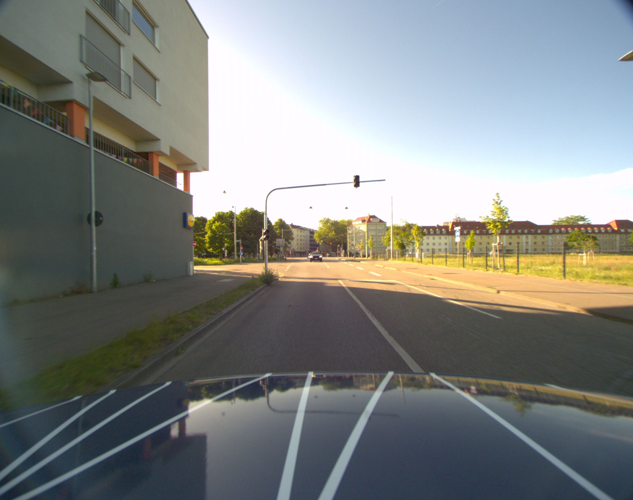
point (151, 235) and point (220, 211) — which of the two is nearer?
point (151, 235)

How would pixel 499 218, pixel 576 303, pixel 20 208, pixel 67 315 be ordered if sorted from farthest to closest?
pixel 499 218 → pixel 576 303 → pixel 20 208 → pixel 67 315

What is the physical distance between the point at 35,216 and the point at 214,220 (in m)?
51.6

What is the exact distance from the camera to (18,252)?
22.0ft

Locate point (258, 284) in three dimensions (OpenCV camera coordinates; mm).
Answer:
(-2709, 1595, 10852)

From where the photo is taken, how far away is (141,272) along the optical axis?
11.5 meters

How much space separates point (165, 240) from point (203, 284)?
412cm

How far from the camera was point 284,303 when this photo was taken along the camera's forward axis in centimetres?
786

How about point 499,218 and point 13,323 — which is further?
point 499,218

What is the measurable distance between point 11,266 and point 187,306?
4.93 metres

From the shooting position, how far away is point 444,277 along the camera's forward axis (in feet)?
50.6

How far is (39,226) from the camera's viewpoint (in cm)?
727

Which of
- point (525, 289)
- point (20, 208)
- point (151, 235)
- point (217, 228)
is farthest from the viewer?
point (217, 228)

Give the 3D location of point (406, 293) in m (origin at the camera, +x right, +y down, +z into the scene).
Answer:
(3.62, 1.76, 9.58)

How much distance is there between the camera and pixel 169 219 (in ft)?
45.5

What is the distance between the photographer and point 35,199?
23.5 feet

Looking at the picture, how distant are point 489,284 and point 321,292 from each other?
332 inches

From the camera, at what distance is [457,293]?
9.95 m

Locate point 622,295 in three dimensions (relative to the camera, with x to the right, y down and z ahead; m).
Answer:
(10.61, 1.59, 8.42)

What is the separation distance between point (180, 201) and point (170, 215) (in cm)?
146

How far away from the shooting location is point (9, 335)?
456 centimetres

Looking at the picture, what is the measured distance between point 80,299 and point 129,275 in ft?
9.03

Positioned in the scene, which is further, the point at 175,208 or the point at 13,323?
the point at 175,208
